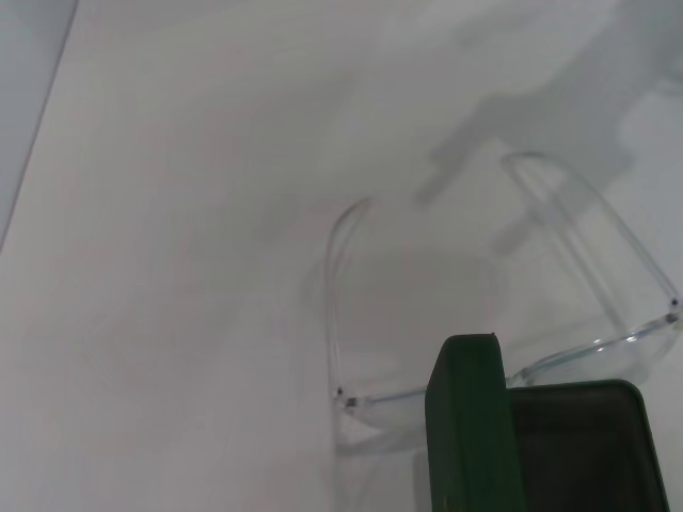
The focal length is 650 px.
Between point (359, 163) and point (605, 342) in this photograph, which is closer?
point (605, 342)

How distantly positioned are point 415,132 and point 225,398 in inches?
7.70

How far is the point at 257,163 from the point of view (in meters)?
0.44

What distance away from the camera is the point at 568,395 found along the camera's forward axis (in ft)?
0.93

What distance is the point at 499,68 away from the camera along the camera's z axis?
40.6 centimetres

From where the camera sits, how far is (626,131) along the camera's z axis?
0.35m

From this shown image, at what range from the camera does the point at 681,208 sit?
0.32m

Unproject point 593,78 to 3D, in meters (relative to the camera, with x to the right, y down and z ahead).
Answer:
(0.149, -0.104, 0.378)

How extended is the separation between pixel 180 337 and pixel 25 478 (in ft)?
0.39

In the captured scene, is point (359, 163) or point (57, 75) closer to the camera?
point (359, 163)

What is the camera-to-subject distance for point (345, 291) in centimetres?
36.5

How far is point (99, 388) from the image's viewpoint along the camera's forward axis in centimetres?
39.1

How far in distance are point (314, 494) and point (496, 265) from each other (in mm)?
148

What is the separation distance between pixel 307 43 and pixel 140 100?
5.58 inches

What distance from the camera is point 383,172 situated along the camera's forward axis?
39.7cm

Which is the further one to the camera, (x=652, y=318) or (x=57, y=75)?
(x=57, y=75)

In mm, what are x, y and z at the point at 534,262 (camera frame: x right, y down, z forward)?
(102, 2, 334)

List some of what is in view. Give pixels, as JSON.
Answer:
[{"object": "clear glasses", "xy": [332, 287]}]
